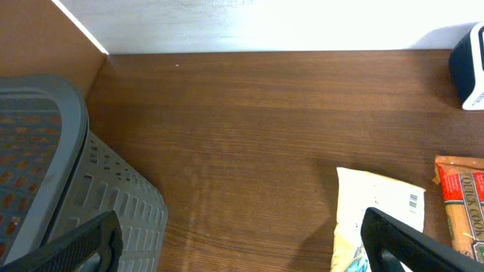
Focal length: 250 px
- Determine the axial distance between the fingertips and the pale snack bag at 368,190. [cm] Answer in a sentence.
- Moving straight along its axis, the tool tip reaches the level of the pale snack bag at 368,190 after 21.1 centimeters.
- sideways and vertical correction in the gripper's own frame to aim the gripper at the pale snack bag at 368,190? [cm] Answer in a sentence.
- The alignment correction needed for the pale snack bag at 368,190 in the tool frame is 18.1 centimeters right and 15.1 centimeters down.
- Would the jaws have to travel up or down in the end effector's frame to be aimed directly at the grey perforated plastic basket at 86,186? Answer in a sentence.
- To aim directly at the grey perforated plastic basket at 86,186, the end effector must shift, in its own frame, down.
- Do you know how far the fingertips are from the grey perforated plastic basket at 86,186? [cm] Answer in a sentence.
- Right now, the grey perforated plastic basket at 86,186 is 18.5 centimeters from the gripper tips.
